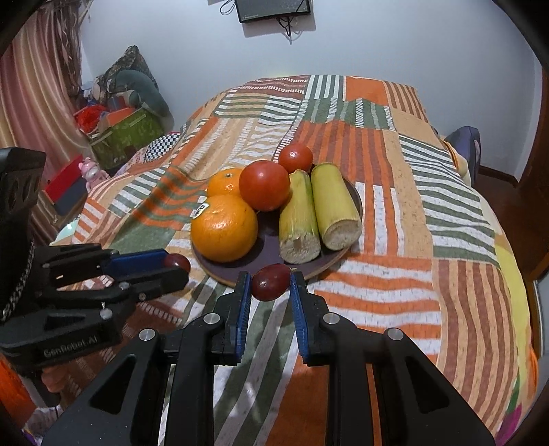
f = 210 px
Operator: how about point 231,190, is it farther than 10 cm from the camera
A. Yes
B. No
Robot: A. Yes
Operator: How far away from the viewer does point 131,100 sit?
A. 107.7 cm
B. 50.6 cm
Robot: A. 107.7 cm
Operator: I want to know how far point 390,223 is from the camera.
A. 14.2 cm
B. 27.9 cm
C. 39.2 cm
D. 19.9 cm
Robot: D. 19.9 cm
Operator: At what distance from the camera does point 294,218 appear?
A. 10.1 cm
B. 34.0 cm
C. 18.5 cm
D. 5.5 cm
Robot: C. 18.5 cm
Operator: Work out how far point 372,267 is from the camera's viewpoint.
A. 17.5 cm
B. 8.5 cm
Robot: A. 17.5 cm
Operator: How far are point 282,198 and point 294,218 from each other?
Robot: 2.4 cm
